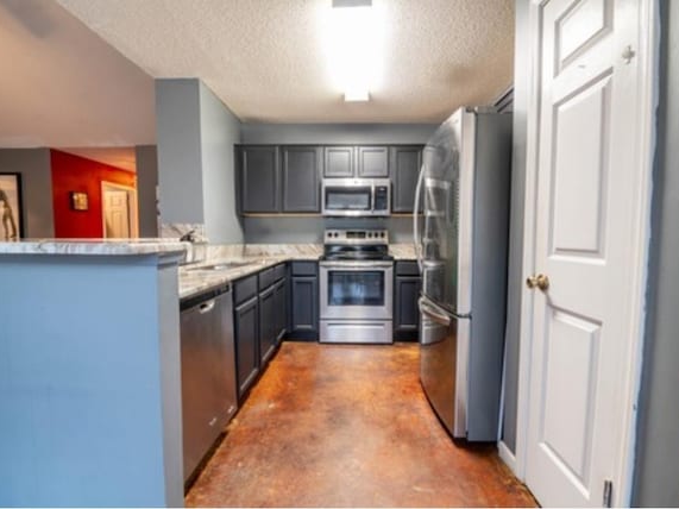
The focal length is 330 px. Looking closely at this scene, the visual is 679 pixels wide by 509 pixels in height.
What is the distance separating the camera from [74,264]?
1063 mm

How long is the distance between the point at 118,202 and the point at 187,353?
699 cm

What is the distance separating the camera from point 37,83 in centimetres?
329

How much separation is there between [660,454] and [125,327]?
1528mm

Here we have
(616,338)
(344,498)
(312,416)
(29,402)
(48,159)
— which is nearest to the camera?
(616,338)

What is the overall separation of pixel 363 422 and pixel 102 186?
6.82 meters

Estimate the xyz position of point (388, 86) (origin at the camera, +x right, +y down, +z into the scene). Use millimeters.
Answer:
(419, -1425, 2816)

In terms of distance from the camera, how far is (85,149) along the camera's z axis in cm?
533

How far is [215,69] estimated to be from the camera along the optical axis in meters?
2.57

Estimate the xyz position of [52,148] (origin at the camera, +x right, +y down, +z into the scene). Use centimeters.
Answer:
(-425, -158, 518)

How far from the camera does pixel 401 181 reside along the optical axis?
3611 mm

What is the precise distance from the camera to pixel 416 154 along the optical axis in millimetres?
3570

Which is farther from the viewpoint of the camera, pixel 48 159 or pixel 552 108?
pixel 48 159

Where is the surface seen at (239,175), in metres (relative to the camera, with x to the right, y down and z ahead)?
(-1.07, -0.85, 3.66)

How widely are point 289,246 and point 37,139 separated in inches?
156

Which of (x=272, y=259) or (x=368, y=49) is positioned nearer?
(x=368, y=49)

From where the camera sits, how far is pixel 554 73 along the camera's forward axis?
1262 millimetres

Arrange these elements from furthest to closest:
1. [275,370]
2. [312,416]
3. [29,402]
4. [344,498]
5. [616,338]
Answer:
[275,370], [312,416], [344,498], [29,402], [616,338]

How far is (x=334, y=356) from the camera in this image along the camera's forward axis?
123 inches

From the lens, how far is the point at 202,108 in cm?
283

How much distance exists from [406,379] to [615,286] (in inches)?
73.5

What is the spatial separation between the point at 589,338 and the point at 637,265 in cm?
32

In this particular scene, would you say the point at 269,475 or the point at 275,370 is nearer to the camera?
the point at 269,475
